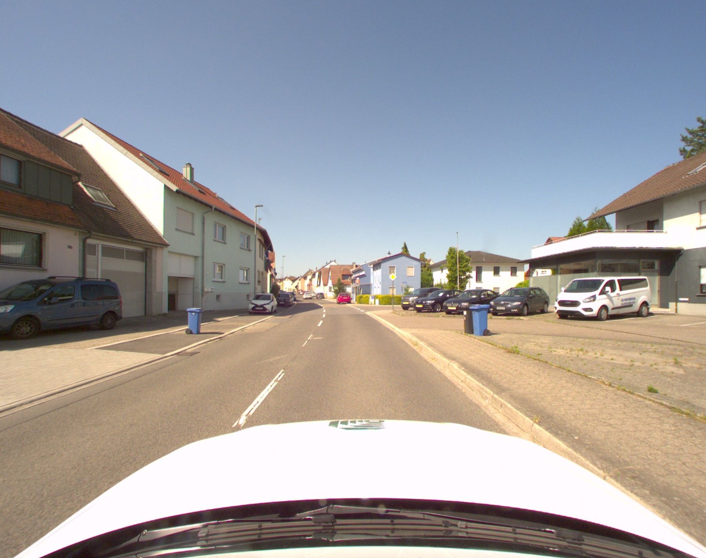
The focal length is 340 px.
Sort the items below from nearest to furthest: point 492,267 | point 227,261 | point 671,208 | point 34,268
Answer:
1. point 34,268
2. point 671,208
3. point 227,261
4. point 492,267

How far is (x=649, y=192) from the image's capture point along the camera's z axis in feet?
69.0

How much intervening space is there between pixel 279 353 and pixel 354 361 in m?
2.31

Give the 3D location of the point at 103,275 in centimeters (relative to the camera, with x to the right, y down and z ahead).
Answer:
(-1133, -15, 1548)

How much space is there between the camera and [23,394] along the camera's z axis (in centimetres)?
514

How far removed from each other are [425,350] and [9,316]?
37.2 feet

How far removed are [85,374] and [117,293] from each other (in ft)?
25.2

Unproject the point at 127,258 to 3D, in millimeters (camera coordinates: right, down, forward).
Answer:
(-11140, -965, 16872)

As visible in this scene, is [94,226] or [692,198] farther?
[692,198]

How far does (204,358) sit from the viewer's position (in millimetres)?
8338

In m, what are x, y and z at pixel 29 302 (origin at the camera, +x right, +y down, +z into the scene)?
(-9.40, 0.67, 9.85)

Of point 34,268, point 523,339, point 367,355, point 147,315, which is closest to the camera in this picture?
point 367,355

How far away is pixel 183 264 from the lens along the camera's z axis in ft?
69.5

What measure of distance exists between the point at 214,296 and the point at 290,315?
5539 millimetres

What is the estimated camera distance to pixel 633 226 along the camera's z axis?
23.5 m

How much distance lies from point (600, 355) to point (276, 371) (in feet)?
20.9

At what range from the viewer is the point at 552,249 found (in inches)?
949

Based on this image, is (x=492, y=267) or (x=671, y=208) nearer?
(x=671, y=208)

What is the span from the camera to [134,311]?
17.2 m

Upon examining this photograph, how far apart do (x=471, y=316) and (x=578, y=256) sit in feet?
47.1

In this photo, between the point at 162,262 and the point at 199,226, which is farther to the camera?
the point at 199,226

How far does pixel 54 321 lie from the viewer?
34.6 feet

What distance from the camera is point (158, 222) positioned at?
1884 cm
